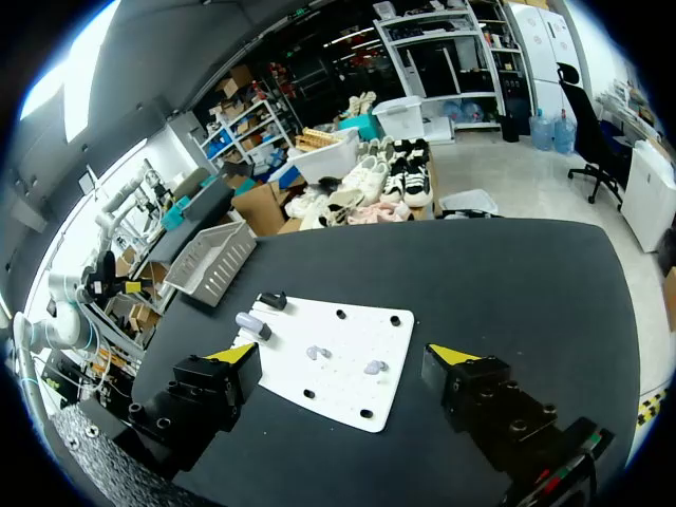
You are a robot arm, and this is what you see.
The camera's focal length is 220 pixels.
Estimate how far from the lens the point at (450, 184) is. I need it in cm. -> 164.4
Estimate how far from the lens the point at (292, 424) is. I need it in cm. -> 23.5
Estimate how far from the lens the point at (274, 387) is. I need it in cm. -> 27.7
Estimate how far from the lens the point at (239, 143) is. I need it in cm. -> 331.7
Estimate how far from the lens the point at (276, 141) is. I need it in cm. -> 324.0
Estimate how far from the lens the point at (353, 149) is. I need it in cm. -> 114.0
